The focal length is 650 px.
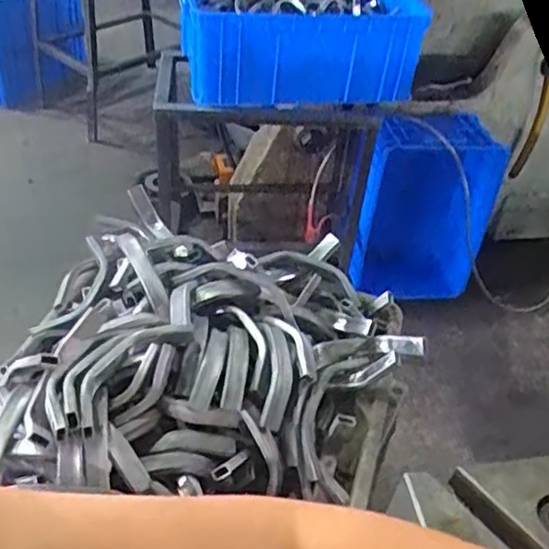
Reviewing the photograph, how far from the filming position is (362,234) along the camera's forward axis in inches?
66.15

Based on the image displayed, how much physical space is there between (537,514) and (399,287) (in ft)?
4.517

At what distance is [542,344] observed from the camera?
1.834 m

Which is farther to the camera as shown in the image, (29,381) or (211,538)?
(29,381)

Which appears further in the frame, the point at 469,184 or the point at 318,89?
the point at 469,184

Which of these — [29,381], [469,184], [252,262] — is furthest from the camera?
[469,184]

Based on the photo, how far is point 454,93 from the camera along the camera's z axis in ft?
5.960

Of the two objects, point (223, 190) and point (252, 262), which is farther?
point (223, 190)

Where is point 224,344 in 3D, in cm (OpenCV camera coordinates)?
(-5.2, 7.4, 68.0)

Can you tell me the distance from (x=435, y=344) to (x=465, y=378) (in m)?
0.122

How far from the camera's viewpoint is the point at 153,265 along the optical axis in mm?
752

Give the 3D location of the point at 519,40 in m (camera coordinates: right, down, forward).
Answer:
(0.629, -0.603, 1.665)

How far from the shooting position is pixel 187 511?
268mm

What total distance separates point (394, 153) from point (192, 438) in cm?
114.1

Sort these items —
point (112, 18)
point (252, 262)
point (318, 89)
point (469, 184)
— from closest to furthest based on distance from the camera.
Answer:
point (252, 262) < point (318, 89) < point (469, 184) < point (112, 18)

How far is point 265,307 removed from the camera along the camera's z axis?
762mm

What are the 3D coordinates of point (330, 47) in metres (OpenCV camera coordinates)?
(0.112, -0.457, 1.312)

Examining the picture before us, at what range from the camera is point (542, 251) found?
6.663ft

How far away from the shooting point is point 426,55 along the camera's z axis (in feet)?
6.001

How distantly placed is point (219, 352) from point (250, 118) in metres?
0.870

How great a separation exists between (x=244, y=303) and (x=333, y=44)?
75.8 centimetres

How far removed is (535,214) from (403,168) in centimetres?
64.4

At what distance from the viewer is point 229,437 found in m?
0.642
